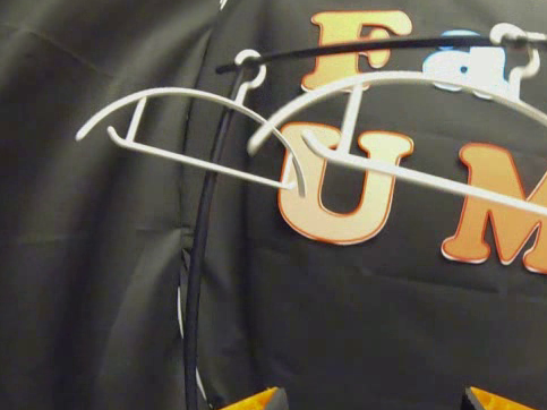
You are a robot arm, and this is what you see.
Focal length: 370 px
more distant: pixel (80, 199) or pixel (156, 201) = Pixel (156, 201)
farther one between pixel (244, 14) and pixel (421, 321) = Pixel (244, 14)
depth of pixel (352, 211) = 81.4 centimeters
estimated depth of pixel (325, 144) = 82.7 centimeters
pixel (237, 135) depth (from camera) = 96.0 centimeters
